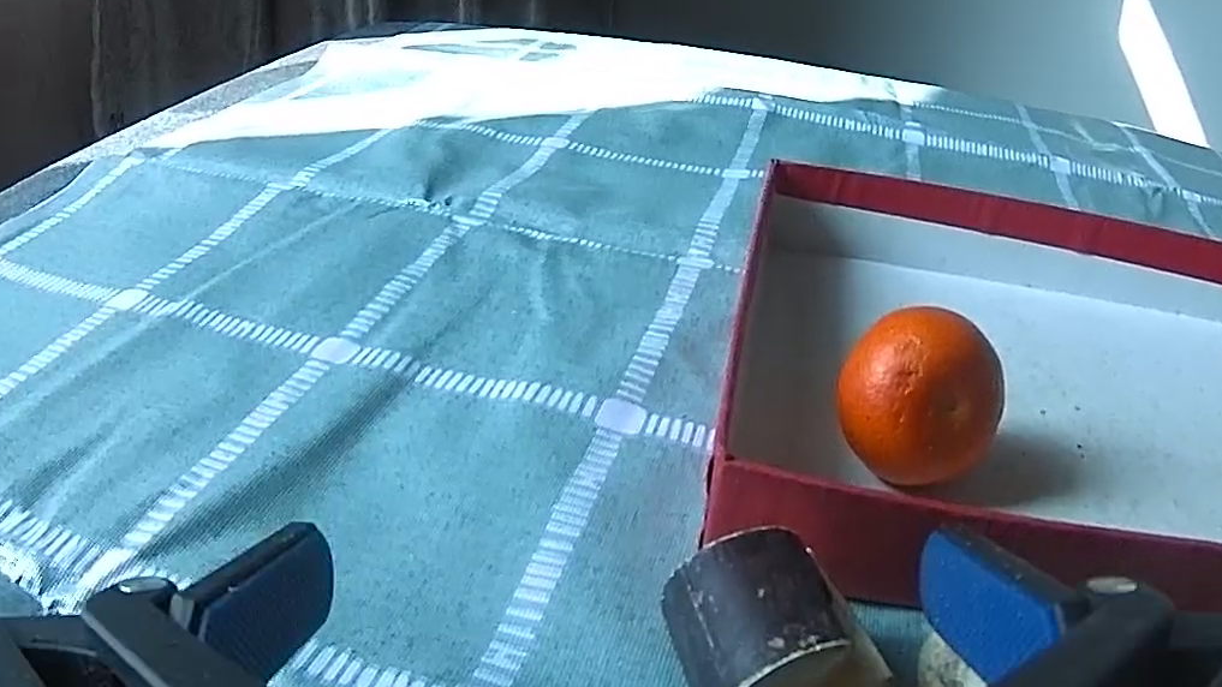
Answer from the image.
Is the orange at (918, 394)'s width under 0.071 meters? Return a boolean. True
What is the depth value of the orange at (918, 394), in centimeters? 20.5 centimeters
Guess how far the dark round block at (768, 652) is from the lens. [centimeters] 14.1 centimeters
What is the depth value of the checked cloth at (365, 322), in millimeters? 278 millimeters
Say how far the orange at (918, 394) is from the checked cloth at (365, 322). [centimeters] 17.0 centimeters
